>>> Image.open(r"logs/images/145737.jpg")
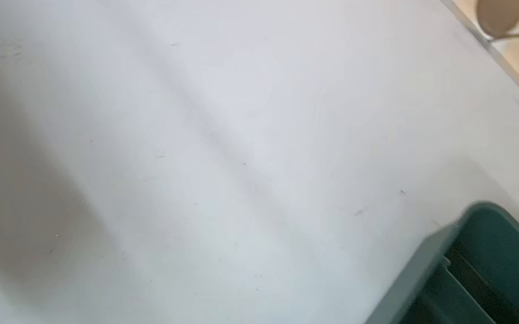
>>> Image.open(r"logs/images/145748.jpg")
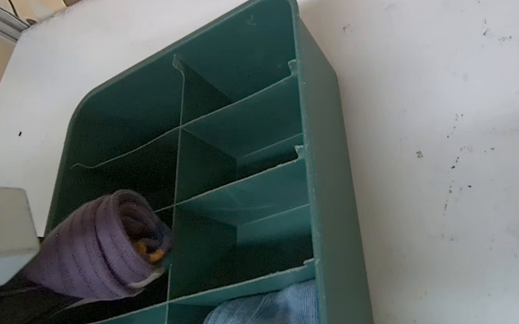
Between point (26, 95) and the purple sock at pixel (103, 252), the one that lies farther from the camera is point (26, 95).
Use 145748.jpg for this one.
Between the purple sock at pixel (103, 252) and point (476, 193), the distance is 220mm.
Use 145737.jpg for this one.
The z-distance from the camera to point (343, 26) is 410mm.
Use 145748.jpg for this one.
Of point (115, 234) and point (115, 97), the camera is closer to point (115, 234).
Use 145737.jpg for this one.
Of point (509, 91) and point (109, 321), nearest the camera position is point (109, 321).
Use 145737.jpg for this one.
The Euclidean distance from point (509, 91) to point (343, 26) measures 218mm.
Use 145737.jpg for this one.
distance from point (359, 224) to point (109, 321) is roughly 208mm
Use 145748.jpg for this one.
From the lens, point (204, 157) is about 311mm away.
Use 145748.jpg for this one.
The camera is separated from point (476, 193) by 213mm.
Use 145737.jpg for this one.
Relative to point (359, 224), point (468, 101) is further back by 56mm.
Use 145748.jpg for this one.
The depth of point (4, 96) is 739mm.
